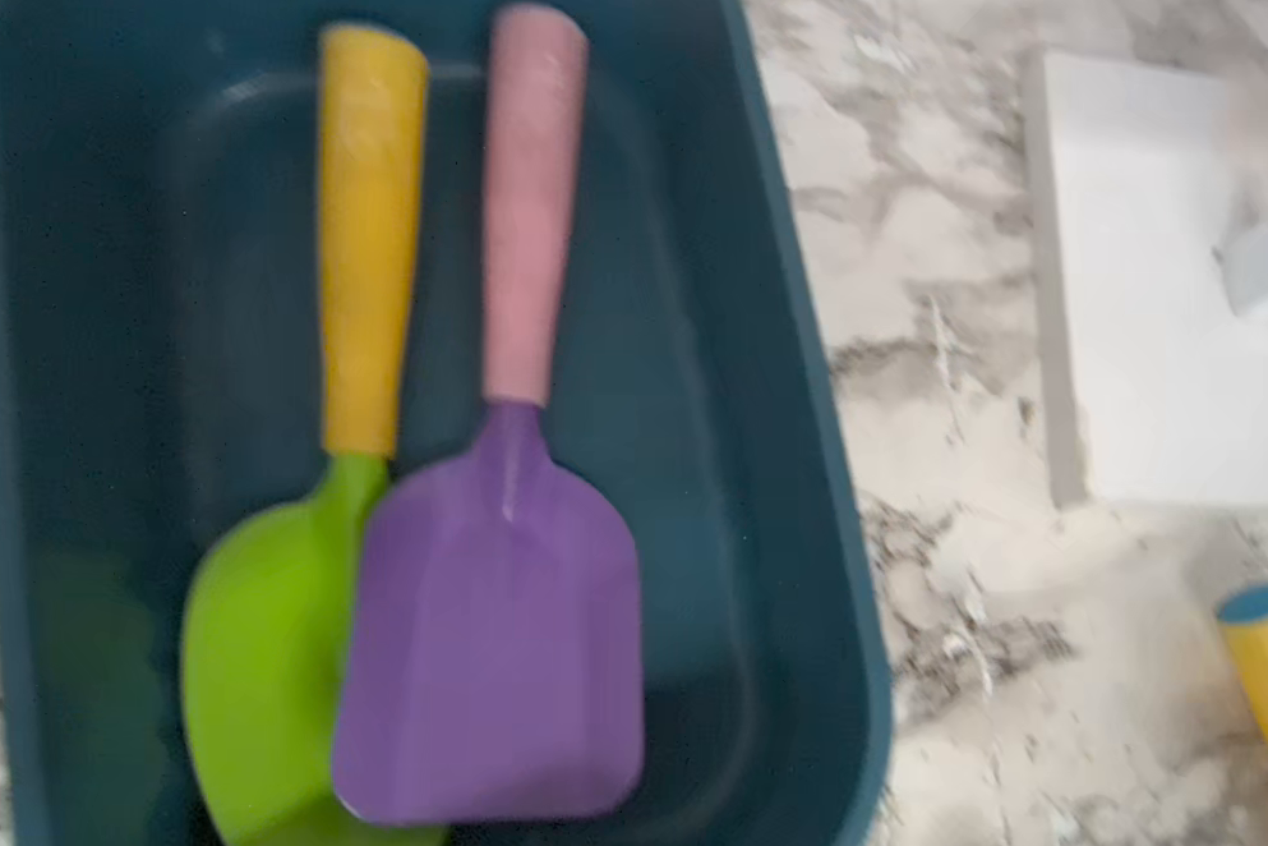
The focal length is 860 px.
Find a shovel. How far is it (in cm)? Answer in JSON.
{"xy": [490, 694], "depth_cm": 20.2}
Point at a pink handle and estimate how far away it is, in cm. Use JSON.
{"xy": [542, 49], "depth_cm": 23.0}
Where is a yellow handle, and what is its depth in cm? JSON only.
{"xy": [372, 124], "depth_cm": 21.4}
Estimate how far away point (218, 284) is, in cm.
23.0
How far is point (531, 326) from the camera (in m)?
0.228
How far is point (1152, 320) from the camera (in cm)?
28.5
